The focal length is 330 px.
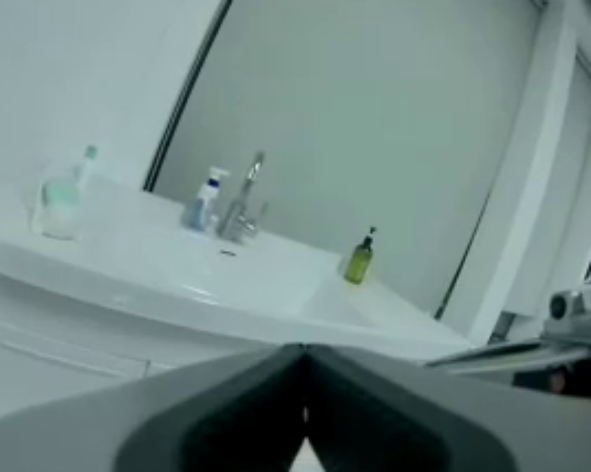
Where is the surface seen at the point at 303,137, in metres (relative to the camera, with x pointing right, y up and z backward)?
(0.026, 0.341, -1.117)

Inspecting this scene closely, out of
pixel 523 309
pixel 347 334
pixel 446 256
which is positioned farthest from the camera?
pixel 523 309

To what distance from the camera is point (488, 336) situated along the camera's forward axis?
1.548 meters

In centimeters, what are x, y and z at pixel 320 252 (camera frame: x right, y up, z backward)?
(8.1, -5.4, -106.9)

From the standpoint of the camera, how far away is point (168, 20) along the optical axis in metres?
0.723

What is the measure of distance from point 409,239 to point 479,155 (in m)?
0.553

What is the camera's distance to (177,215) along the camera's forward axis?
831mm

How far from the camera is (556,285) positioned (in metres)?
1.881

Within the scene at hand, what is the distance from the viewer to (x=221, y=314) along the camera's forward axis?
0.461 metres

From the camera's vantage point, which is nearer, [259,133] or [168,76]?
[168,76]

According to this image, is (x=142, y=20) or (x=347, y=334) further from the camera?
(x=142, y=20)

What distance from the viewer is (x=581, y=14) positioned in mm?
1252

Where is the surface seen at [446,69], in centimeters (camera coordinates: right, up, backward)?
(65.6, 70.6, -123.2)

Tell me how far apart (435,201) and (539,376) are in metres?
1.372

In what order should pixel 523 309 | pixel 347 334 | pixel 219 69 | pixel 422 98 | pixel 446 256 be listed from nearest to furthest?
pixel 347 334
pixel 219 69
pixel 422 98
pixel 446 256
pixel 523 309

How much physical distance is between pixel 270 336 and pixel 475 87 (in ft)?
4.767

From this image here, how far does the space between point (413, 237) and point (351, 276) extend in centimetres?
55.8

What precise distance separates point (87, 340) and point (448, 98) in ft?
4.876

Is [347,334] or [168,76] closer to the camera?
[347,334]

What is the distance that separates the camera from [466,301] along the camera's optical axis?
1545 millimetres

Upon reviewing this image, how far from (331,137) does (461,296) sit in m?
1.059

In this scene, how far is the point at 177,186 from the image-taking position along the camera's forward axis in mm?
1028

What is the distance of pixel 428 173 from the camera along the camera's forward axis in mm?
1347
